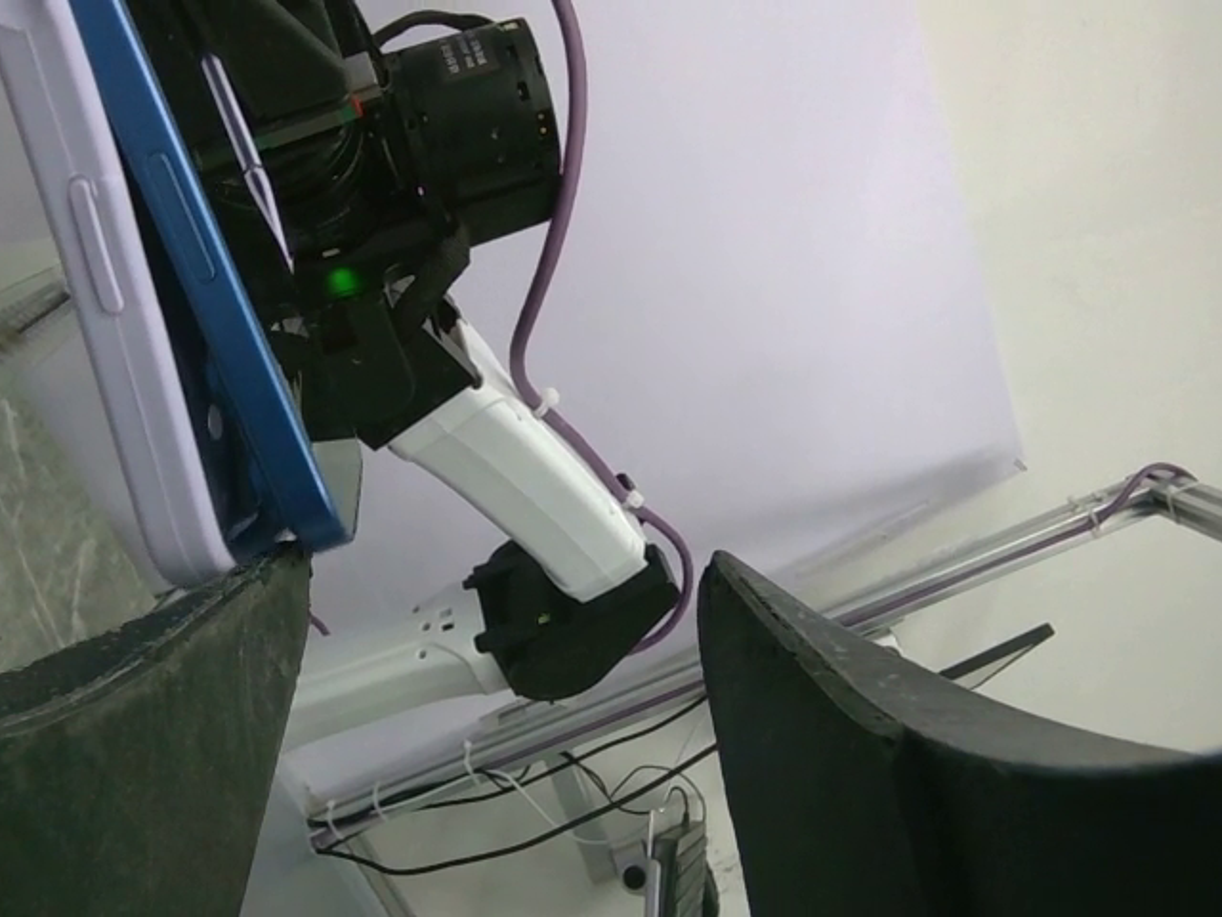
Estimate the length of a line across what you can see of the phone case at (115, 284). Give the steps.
Actual size ≈ 1.1 cm
Edges: (73, 297), (150, 274)
Size in pixels = √((150 - 73)² + (297 - 274)²) = 80 px
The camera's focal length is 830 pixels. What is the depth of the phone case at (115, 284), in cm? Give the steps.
Distance from the camera = focal length × actual size / size in pixels = 830 × 1.1 / 80 = 11.4 cm
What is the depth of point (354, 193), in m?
0.286
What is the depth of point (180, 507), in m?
0.115
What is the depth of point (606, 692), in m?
0.861
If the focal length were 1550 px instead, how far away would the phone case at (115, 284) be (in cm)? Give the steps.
Distance from the camera = focal length × actual size / size in pixels = 1550 × 1.1 / 80 = 21.3 cm
